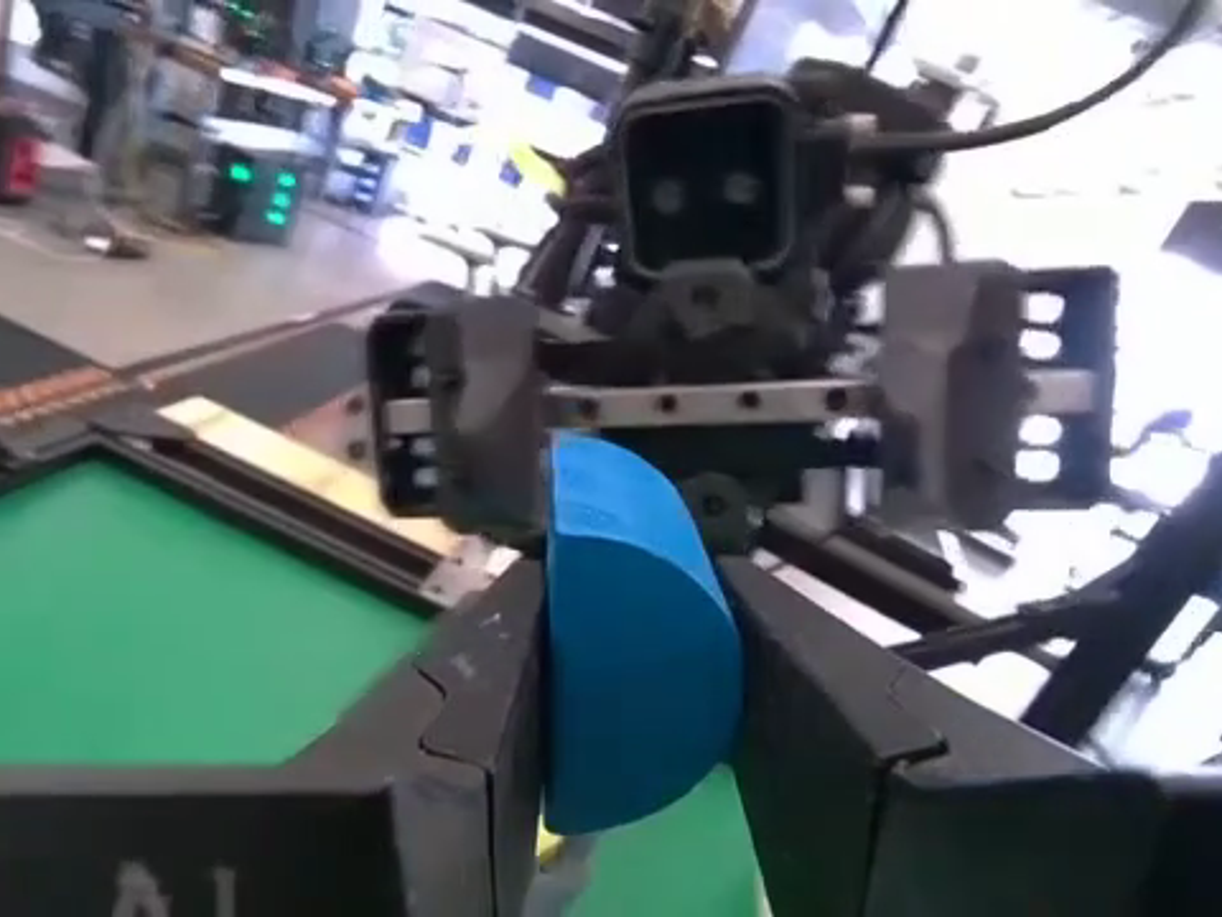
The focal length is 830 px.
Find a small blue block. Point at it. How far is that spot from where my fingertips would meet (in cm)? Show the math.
Where the fingertips would meet: at (622, 610), depth ~ 11.0 cm
Small blue block: at (645, 632), depth ~ 8.7 cm
Ahead = object depth - fingertip depth = 8.7 - 11.0 = -2.3 cm
Right of the fingertips ~ 0.0 cm
Down from the fingertips ~ -0.1 cm
Distance = sqrt(ahead**2 + right**2 + down**2) = sqrt((-2.3)**2 + 0.0**2 + (-0.1)**2) = 2.3 cm
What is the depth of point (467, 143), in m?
4.99
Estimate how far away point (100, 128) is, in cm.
389.9
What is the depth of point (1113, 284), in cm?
17.8
